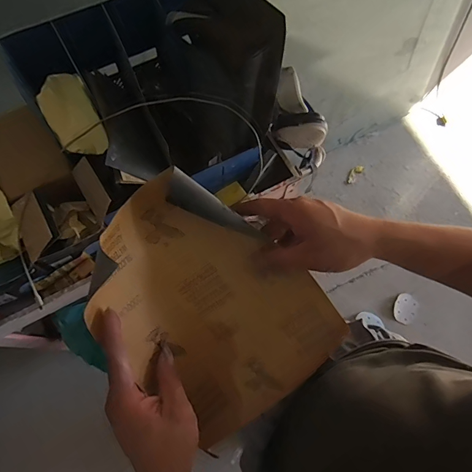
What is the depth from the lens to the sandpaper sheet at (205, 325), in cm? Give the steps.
Opposite edges: (118, 210), (296, 388)
Physical size parallel to the image plane ≈ 25.8 cm
Size in the image = √((296 - 118)² + (388 - 210)²) = 252 px
Focal length ≈ 360 px
Depth = focal length · physical size / size in the image = 360 · 25.8 / 252 = 36.9 cm
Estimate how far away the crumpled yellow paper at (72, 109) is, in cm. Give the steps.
Opposite edges: (51, 74), (88, 154)
Physical size parallel to the image plane ≈ 15.8 cm
Size in the image = √((88 - 51)² + (154 - 74)²) = 88 px
Depth = focal length · physical size / size in the image = 360 · 15.8 / 88 = 64.6 cm
